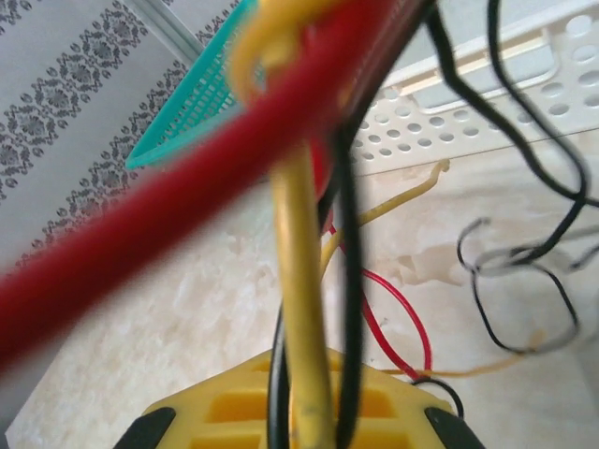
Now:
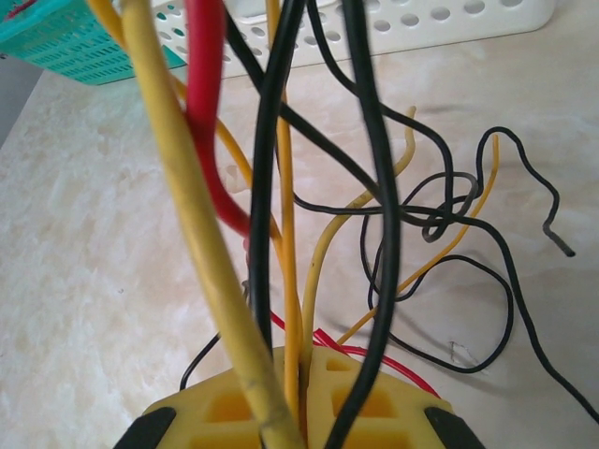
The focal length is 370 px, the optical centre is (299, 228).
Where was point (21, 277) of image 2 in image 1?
[143, 381]
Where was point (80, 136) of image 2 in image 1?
[208, 238]
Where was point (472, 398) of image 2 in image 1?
out of view
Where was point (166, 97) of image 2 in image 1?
moved
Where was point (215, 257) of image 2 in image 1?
moved
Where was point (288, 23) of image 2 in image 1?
moved
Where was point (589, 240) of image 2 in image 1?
out of view
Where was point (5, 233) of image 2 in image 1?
[125, 334]
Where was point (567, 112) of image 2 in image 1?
out of view
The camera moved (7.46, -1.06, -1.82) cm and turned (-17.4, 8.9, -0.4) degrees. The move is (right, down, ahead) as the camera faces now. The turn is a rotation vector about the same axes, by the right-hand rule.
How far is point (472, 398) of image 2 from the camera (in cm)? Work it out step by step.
Match in image 1: out of view, so can't triangulate
Depth: about 13.4 cm
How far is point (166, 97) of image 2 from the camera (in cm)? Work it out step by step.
Match in image 1: it moved, so can't triangulate
Depth: about 4.5 cm
